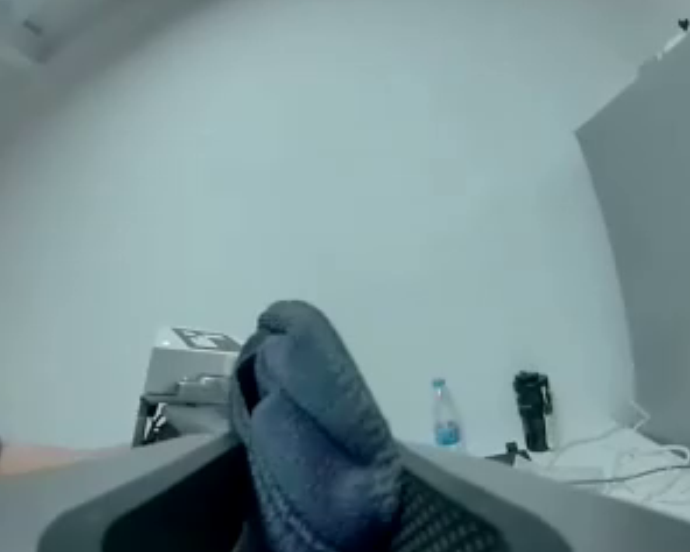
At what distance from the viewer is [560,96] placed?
854mm

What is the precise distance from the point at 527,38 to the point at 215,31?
105.2 cm

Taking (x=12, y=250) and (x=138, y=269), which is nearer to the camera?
(x=138, y=269)

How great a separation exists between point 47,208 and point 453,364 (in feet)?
5.361

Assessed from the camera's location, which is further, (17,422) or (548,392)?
(17,422)

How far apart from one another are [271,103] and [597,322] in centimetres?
111.2

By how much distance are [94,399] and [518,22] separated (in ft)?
6.268

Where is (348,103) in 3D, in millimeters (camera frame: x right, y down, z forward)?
(15, -502, 962)

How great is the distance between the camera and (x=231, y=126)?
102.7 cm

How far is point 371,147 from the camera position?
0.943 metres

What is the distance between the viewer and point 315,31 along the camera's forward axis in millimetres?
996

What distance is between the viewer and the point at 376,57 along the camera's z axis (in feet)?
3.131

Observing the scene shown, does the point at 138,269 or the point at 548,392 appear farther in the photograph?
the point at 138,269

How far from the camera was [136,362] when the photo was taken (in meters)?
1.044

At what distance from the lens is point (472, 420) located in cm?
85.7

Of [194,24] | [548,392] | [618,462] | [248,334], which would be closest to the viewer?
[618,462]

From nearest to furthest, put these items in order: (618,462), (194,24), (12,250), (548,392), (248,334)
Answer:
(618,462), (548,392), (248,334), (194,24), (12,250)

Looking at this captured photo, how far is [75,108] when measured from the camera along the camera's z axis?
1.186 metres

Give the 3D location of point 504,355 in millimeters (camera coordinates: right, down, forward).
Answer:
(406, 201, 852)

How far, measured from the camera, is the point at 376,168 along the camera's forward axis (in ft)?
3.078

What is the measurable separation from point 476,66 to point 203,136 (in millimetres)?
868

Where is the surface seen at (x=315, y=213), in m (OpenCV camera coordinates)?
(-0.080, -0.175, 0.961)

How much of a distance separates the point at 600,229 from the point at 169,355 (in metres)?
1.007
